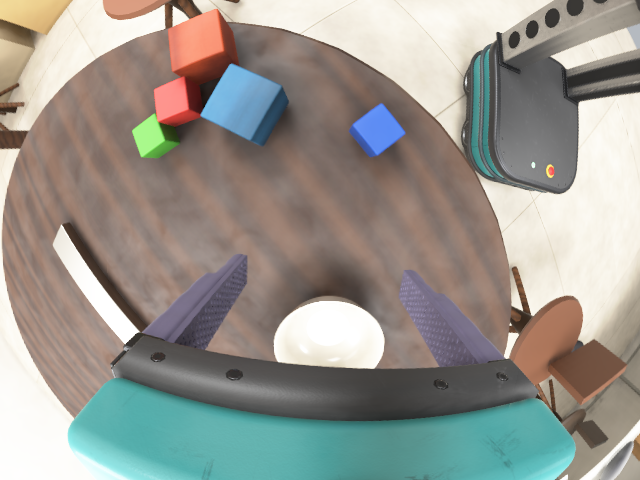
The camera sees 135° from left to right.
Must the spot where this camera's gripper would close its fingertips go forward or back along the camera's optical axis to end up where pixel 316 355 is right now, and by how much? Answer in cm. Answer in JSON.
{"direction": "forward", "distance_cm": 7.2}

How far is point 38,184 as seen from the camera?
0.792 feet

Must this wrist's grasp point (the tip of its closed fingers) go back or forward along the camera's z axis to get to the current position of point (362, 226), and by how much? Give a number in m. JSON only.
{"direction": "forward", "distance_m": 0.052}

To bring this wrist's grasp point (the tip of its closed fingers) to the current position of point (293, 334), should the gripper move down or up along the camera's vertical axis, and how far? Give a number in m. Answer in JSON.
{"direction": "down", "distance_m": 0.070}

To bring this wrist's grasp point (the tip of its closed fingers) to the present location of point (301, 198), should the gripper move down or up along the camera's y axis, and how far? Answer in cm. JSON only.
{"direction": "up", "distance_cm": 6.7}

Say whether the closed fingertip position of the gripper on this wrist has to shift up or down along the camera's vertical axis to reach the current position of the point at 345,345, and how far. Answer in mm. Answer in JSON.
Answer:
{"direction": "down", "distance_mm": 86}

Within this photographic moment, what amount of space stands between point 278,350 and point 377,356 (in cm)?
9.6

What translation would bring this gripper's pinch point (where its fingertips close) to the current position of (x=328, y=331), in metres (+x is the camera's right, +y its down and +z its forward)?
(0.005, 0.069, 0.071)

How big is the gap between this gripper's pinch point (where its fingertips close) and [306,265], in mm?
64

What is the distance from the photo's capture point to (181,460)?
1.38 inches

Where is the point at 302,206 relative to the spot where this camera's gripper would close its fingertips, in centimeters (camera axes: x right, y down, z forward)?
(-2.0, -6.0, 4.7)

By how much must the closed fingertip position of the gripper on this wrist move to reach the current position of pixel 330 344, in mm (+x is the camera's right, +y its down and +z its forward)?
(8, 85, 76)

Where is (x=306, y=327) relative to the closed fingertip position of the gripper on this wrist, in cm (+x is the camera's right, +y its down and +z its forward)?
(-1.8, 6.4, 7.0)

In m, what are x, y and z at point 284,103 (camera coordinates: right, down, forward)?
(-0.031, -0.119, 0.216)

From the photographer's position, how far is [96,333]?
296mm

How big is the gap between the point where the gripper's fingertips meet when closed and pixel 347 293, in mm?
77

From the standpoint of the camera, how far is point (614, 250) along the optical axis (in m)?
1.075

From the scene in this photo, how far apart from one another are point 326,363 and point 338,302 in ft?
0.313

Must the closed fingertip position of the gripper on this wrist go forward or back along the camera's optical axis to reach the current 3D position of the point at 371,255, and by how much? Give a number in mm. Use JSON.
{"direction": "forward", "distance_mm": 59}

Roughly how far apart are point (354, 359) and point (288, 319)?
95 mm
